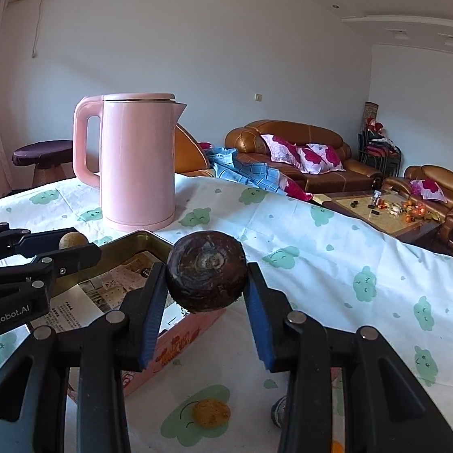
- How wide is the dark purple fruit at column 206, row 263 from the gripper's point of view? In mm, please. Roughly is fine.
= 35
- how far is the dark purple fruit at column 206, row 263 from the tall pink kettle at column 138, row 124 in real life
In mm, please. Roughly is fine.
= 302
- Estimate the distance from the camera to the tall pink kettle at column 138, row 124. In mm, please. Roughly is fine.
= 351
